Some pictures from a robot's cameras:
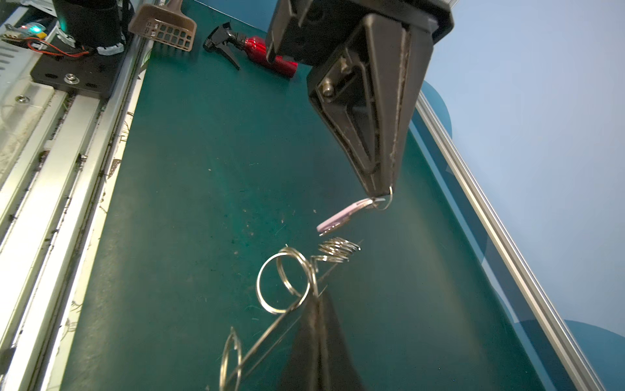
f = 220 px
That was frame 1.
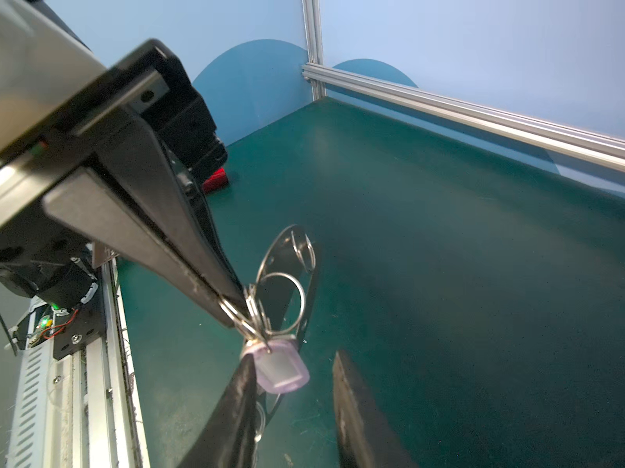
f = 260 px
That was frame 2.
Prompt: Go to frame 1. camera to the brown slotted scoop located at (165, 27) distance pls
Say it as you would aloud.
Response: Forty-one centimetres.

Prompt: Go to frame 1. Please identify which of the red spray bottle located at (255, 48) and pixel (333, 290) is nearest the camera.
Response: Pixel (333, 290).

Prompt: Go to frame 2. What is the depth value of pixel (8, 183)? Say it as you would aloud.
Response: Eight centimetres.

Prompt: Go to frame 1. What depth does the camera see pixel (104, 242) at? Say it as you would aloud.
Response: Twenty-two centimetres.

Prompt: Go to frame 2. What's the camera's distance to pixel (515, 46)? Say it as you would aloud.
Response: Forty-five centimetres.

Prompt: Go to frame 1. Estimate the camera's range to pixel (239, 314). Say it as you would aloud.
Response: Twenty-four centimetres.

